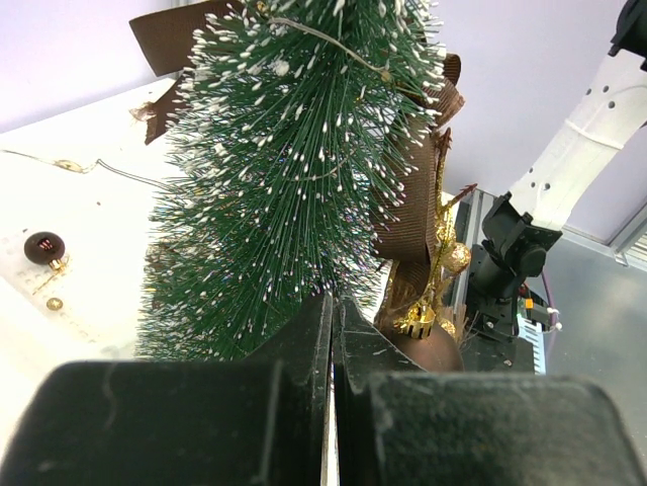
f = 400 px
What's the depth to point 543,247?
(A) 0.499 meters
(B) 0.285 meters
A
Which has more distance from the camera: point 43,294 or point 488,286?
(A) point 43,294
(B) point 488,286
B
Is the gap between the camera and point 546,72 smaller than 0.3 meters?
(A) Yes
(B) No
B
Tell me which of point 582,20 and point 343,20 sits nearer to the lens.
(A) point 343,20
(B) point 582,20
A
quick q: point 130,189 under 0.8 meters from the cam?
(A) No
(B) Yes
B
